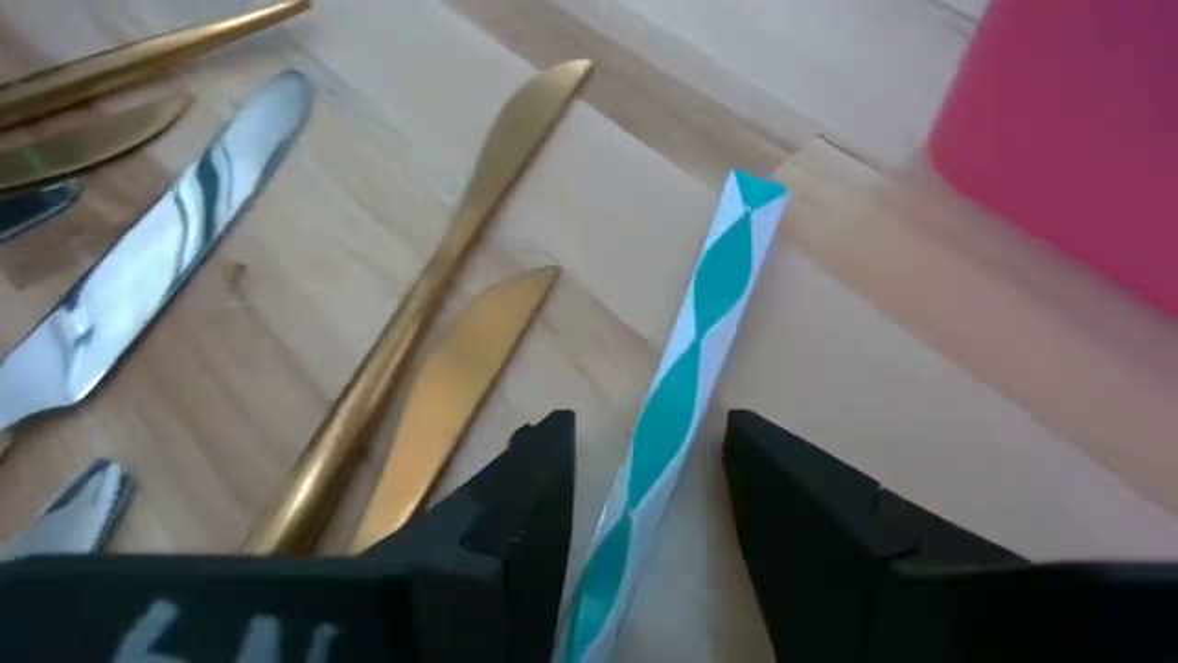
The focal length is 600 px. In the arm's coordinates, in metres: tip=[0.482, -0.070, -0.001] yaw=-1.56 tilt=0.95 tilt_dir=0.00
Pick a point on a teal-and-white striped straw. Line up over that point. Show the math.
Teal-and-white striped straw: pixel (691, 369)
Going straight down, the gripper lands at: (653, 440)
Error right in the picture ≈ 0.008 m
Error up in the picture ≈ 0.016 m
Picture right, in the arm's axes = (cos(yaw), sin(yaw)) = (cos(-1.56), sin(-1.56)) = (0.011, -1.000)
Picture up, in the arm's axes = (-sin(yaw), cos(yaw)) = (1.000, 0.011)
Move = error right * picture right + error up * picture up = 0.008 * (0.011, -1.000) + 0.016 * (1.000, 0.011) = (0.016, -0.008) m
New position = tip + move = (0.482, -0.070) + (0.016, -0.008) = (0.498, -0.078) m
Length of the move = sqrt(0.016^2 + (-0.008)^2) = 0.018 m
Lined up to begin with (within 0.02 m)? 0.018 < 0.02, so yes
